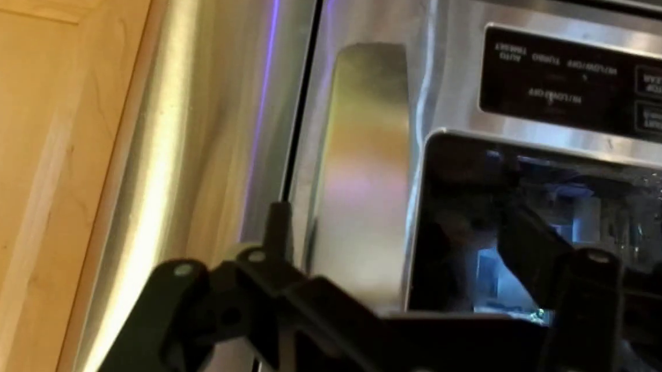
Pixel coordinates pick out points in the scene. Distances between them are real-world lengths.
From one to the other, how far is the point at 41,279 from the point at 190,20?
17.7 centimetres

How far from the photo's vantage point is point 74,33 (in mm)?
278

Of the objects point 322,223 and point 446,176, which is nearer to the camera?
point 322,223

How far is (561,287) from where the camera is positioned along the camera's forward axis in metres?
0.100

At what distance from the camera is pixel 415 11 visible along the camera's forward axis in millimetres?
217

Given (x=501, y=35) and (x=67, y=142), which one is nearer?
(x=501, y=35)

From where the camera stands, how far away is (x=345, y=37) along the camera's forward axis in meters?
0.210

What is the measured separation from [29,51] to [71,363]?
200mm

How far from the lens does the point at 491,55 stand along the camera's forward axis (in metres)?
0.217

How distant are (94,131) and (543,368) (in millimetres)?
275

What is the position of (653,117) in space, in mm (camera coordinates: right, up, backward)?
(163, 35, -220)

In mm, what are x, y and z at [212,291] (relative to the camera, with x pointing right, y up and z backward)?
(-31, -28, -110)

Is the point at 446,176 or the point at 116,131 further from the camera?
the point at 116,131

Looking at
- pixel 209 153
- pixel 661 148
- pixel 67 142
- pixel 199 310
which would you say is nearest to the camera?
pixel 199 310

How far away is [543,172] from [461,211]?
0.150 ft

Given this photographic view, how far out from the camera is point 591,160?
0.696 ft

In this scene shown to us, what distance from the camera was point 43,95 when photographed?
0.887 feet

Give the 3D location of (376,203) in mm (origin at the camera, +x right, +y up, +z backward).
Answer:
(17, -7, -160)

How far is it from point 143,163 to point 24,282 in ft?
0.430

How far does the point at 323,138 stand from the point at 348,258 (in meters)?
0.057

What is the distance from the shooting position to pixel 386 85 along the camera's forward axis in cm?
18.8

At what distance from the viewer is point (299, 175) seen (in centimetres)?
19.5

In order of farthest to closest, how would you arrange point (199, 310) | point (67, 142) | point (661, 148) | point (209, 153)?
1. point (67, 142)
2. point (661, 148)
3. point (209, 153)
4. point (199, 310)
